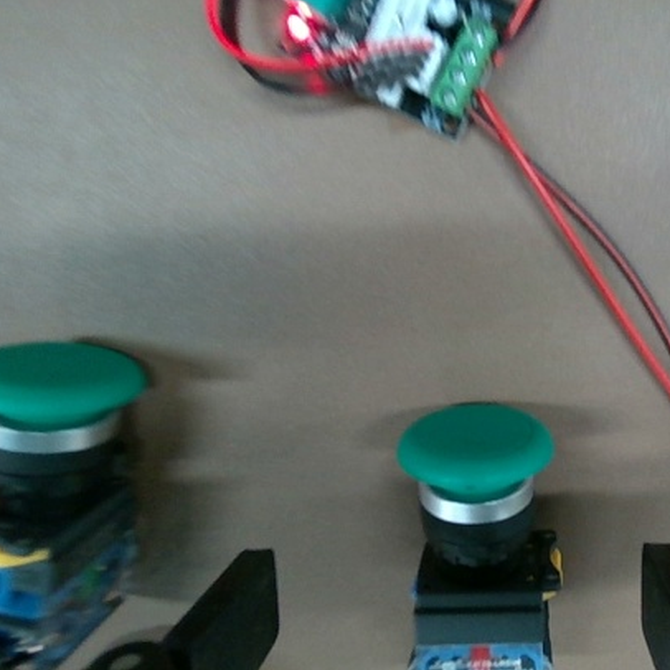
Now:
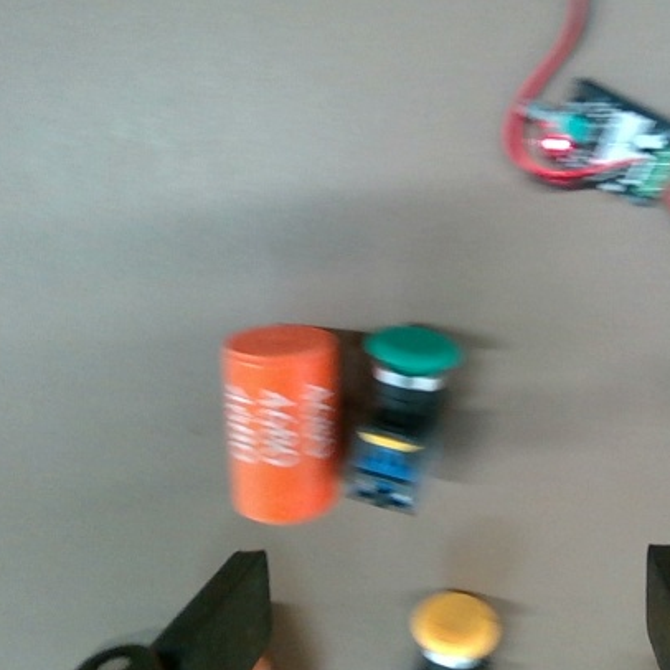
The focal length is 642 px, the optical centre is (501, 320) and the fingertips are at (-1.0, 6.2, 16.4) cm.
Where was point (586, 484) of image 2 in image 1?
[383, 596]
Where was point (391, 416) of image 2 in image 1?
[7, 504]
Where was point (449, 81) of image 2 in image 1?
out of view
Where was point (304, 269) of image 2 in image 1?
out of view
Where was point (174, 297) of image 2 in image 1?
out of view
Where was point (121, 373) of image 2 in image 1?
out of view
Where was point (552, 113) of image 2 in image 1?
out of view
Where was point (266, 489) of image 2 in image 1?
out of view
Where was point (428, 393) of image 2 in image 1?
[75, 456]
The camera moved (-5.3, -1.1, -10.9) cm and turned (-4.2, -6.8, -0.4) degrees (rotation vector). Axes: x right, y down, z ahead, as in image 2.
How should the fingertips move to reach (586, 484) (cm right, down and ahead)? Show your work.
Match in image 1: (383, 596)
Lens distortion: small
With the camera's turn undone = (383, 596) rotated by (4.2, 6.8, 0.4) degrees = (461, 538)
Shift in x = 461 − 586 = -125 px
Pixels from centre = 461 − 501 = -40 px
Depth = (focal length × move right − pixels from centre × move ahead) / shift = (642 × (-5.3) − (-40) × (-10.9)) / (-125) = (-3402.6 − 436) / (-125) = -3838.6 / (-125) = 30.7 cm
Right of the camera = (x − centre x) × depth / focal length = (586 − 501) × 30.7 / 642 = 4.1 cm
Down from the camera = (y − centre y) × depth / focal length = (484 − 320) × 30.7 / 642 = 7.8 cm
From the fingertips = (right, down, depth) − fingertips = (4.1, 7.8, 30.7) − (-1.0, 6.2, 16.4) = (5.1, 1.6, 14.3) cm
Is that point where the fingertips would close? no
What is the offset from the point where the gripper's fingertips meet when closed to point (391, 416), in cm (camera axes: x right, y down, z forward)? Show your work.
Match in image 1: (7, 504)
Lens distortion: small
With the camera's turn undone = (7, 504) rotated by (4.2, 6.8, 0.4) degrees = (125, 439)
Shift in x = 125 − 391 = -266 px
Pixels from centre = 125 − 501 = -376 px
Depth = (focal length × move right − pixels from centre × move ahead) / shift = (642 × (-5.3) − (-376) × (-10.9)) / (-266) = (-3402.6 − 4098.4) / (-266) = -7501 / (-266) = 28.2 cm
Right of the camera = (x − centre x) × depth / focal length = (391 − 501) × 28.2 / 642 = -4.8 cm
Down from the camera = (y − centre y) × depth / focal length = (416 − 320) × 28.2 / 642 = 4.2 cm
From the fingertips = (right, down, depth) − fingertips = (-4.8, 4.2, 28.2) − (-1.0, 6.2, 16.4) = (-3.8, -2.0, 11.8) cm
Is that point where the fingertips would close? no
